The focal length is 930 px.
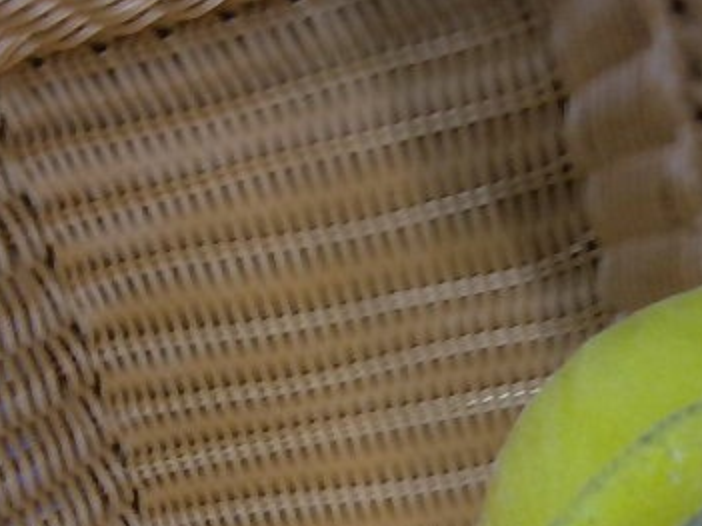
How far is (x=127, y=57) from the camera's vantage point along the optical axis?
0.967 feet

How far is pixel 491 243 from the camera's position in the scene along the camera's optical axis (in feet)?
0.92

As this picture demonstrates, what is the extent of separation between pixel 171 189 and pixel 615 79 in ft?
0.47

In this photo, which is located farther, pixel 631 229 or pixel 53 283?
pixel 53 283

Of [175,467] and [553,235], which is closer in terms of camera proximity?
[553,235]

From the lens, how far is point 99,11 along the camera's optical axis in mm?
277

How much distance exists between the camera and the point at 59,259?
31.2 centimetres

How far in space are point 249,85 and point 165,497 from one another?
141mm

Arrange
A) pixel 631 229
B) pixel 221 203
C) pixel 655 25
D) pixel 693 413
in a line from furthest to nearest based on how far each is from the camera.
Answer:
pixel 221 203 → pixel 631 229 → pixel 655 25 → pixel 693 413

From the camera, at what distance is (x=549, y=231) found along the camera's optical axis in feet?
0.91

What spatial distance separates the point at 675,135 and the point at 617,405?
9.5 cm

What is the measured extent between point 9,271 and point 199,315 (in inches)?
2.29

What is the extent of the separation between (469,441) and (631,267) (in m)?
0.08

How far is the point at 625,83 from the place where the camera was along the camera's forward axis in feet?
0.72

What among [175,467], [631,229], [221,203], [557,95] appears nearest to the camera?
[631,229]

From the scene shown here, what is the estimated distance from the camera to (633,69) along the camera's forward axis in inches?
8.41

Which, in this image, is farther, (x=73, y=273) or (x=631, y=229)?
(x=73, y=273)

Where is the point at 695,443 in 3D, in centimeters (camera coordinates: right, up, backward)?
(4.4, -2.3, -11.4)

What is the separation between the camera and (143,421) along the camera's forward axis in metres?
0.32

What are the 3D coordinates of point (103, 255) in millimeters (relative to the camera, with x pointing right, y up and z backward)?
(-78, 2, -309)

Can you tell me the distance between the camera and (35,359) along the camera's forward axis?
0.30 m

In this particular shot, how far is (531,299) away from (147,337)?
12.6cm

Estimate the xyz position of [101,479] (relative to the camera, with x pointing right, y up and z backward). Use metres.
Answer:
(-0.082, -0.072, -0.315)
